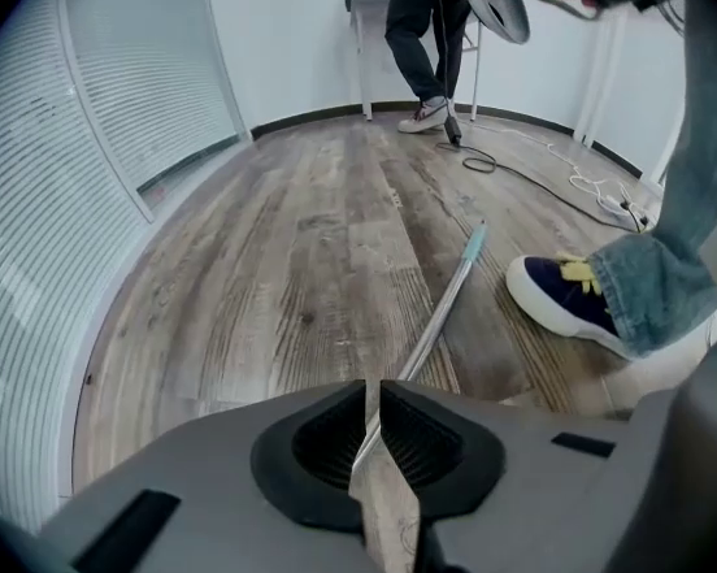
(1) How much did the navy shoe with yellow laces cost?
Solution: The photo can't show what the shoe cost, so I can't tell.
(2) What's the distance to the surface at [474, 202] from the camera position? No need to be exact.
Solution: About 36 centimeters
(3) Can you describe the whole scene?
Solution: A gripper with dark jaws is at the bottom of the view, over a long silvery rod lying on a grey-brown wood-look floor. A leg in blue denim with a navy shoe is on the right, and another person in dark trousers stands near the far wall. Black and white cables lie on the floor, and a ribbed, pale panel curves along the left side.
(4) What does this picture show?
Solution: A wide-angle view past a gripper shows a long silvery rod with a teal end on a wood-look floor, with two people's legs and some cables nearby.
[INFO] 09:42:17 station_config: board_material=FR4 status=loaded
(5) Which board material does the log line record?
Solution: FR4
